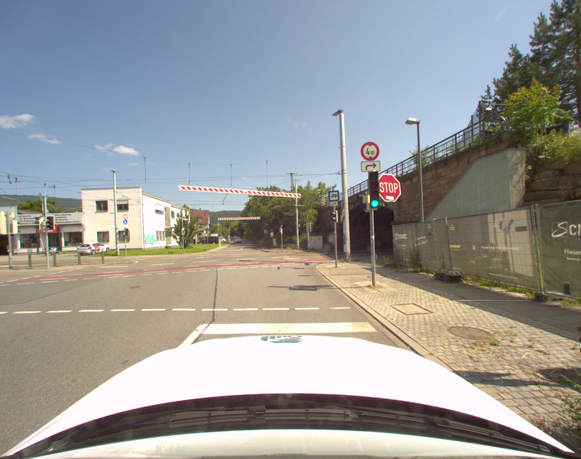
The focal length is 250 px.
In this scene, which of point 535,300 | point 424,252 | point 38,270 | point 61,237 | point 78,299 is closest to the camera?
point 535,300

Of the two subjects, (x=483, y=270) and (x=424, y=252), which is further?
(x=424, y=252)

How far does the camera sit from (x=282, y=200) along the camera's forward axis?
137 ft

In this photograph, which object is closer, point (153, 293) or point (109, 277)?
point (153, 293)

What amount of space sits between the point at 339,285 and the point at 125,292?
6875 millimetres

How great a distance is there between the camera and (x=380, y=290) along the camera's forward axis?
7.26 m

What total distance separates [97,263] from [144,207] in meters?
18.2

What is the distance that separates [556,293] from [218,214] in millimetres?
30183

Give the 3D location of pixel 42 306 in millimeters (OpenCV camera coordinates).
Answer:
(-6162, 1872, 5908)

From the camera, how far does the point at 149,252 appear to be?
30188 millimetres

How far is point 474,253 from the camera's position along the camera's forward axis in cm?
739

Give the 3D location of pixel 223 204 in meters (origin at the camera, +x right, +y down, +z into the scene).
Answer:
(-6.77, -2.44, 25.01)

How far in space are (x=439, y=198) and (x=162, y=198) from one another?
3974 centimetres

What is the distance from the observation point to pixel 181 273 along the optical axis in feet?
39.7

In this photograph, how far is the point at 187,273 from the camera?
12043mm

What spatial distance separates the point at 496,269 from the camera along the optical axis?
6708 millimetres

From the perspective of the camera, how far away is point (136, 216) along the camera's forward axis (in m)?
34.0

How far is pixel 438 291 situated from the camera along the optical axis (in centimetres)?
676

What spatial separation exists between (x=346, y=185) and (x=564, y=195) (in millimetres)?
9648

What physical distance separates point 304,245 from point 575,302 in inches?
1207

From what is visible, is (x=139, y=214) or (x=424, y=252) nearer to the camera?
(x=424, y=252)

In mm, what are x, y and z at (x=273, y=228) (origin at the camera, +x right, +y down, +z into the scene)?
(-2851, -56, 40786)

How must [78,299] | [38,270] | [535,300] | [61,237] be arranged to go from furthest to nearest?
[61,237], [38,270], [78,299], [535,300]
